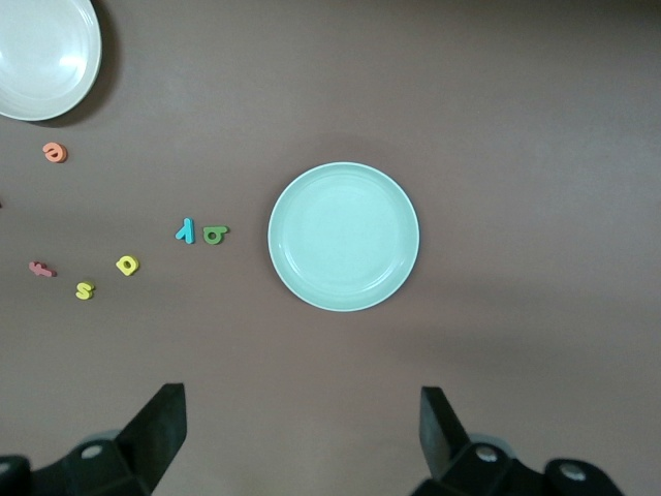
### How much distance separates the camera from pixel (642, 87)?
50.4cm

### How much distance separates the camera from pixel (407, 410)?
59.3cm

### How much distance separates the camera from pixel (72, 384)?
60.4cm

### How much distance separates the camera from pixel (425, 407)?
14.1cm

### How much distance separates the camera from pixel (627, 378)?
57.3cm

